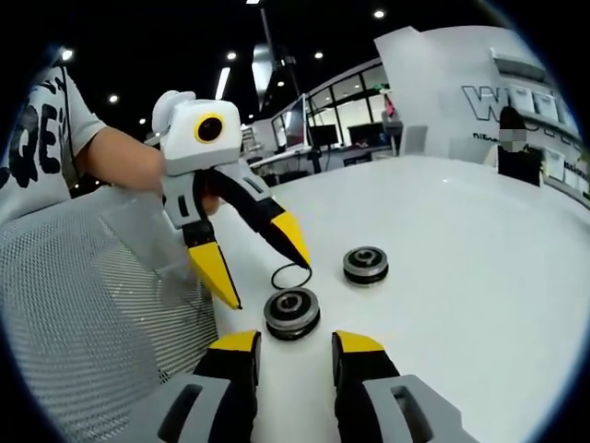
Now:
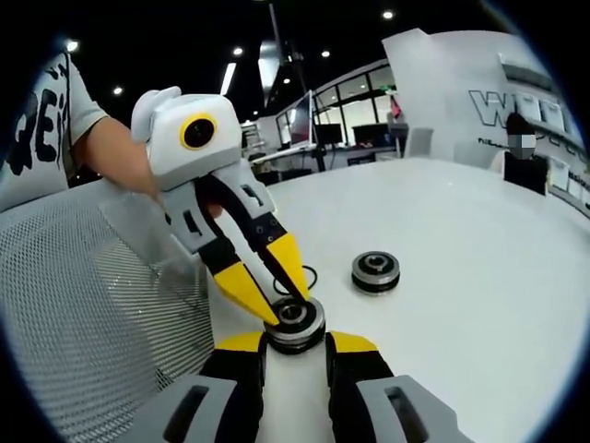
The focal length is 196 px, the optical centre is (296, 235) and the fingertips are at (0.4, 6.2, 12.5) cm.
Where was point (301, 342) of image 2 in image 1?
[297, 329]
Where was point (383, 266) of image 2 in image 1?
[372, 259]
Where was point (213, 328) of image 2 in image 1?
[218, 332]
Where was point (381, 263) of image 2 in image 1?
[369, 257]
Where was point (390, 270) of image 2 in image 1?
[378, 263]
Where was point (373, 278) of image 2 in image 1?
[363, 270]
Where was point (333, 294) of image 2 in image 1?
[326, 288]
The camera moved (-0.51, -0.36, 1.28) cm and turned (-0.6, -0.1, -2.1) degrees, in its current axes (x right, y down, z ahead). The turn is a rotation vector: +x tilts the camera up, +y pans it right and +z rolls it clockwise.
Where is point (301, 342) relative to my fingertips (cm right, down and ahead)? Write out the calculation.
In image 1: (297, 329)
Lens distortion: too large to triangulate
Depth ~ 10.8 cm
Right of the camera ~ 0.3 cm
Down from the camera ~ 6.6 cm
From the fingertips = (right, down, depth) - fingertips = (0.3, 6.6, 10.8) - (0.4, 6.2, 12.5) = (-0.1, 0.4, -1.7) cm
Between the fingers? yes
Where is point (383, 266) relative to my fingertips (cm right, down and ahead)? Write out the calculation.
In image 1: (372, 259)
Lens distortion: too large to triangulate
Depth ~ 14.7 cm
Right of the camera ~ 7.1 cm
Down from the camera ~ 2.5 cm
From the fingertips = (right, down, depth) - fingertips = (7.1, 2.5, 14.7) - (0.4, 6.2, 12.5) = (6.7, -3.7, 2.2) cm
Between the fingers? no
